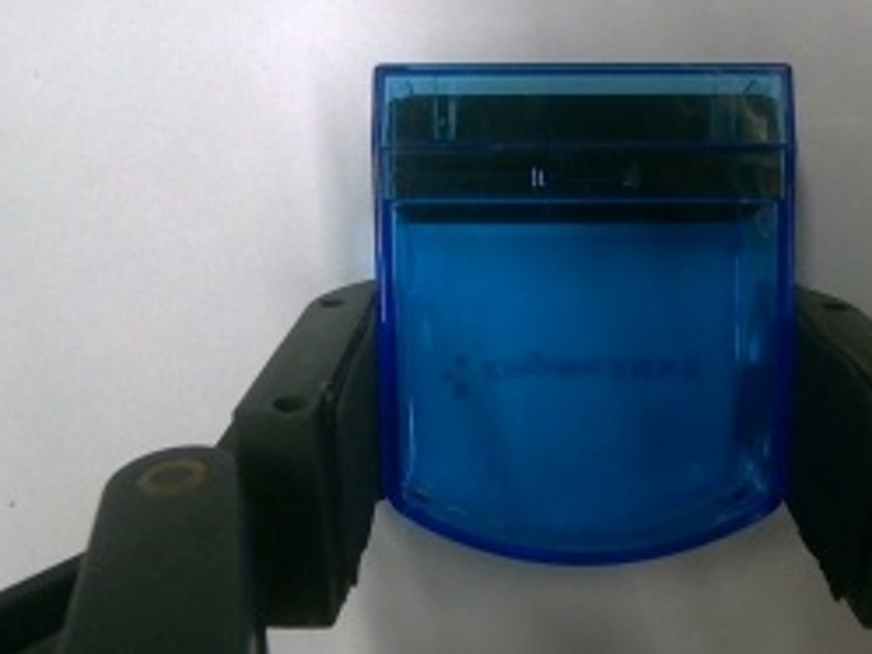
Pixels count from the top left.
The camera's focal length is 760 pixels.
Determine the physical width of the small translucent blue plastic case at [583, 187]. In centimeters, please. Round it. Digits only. 5
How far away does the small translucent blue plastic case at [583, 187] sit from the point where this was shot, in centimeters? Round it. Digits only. 8
